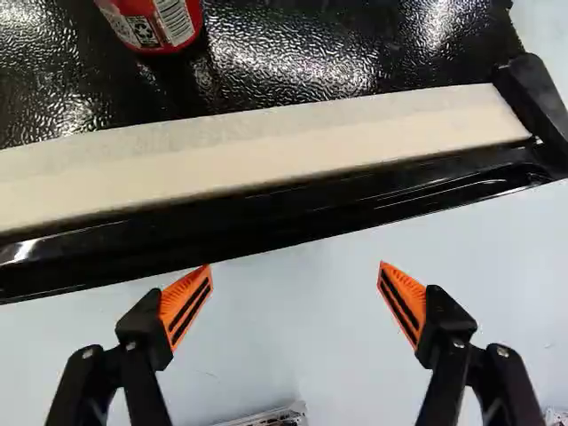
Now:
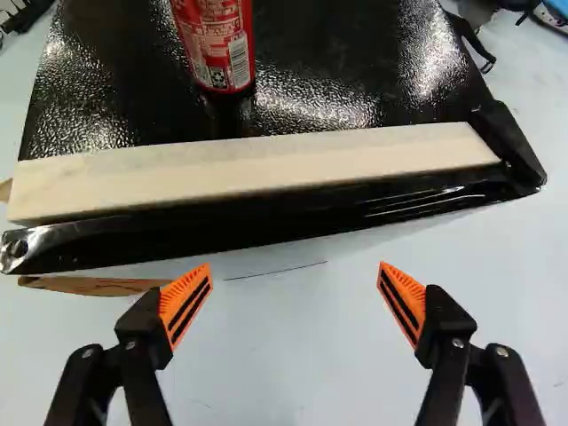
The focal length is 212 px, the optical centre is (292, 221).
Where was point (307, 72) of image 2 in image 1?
[277, 15]
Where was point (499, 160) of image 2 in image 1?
[529, 135]
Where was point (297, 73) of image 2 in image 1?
[264, 17]
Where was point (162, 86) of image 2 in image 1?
[76, 50]
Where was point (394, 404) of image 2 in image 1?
[389, 367]
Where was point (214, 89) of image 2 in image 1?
[143, 49]
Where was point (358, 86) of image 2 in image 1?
[348, 35]
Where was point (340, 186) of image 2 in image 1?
[323, 181]
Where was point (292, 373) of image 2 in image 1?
[291, 344]
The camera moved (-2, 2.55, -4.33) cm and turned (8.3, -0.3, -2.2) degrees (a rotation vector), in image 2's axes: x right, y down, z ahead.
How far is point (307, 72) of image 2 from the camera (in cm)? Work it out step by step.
Match in image 1: (277, 15)
Lens distortion: small
Corrected for the turn = (277, 15) rotated by (-8.3, 0.3, 2.2) degrees = (286, 67)
Disparity in x = 286 − 307 = -21 px
Pixels from centre = 286 − 292 = -6 px
Depth = (focal length × move right − pixels from centre × move ahead) ÷ disparity = (212 × (-2) − (-6) × (-4.33)) ÷ (-21) = (-424 − 25.98) ÷ (-21) = -449.98 ÷ (-21) = 21.4 cm
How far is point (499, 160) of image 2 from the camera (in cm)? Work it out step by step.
Match in image 1: (529, 135)
Lens distortion: too large to triangulate
Depth ≈ 21.4 cm
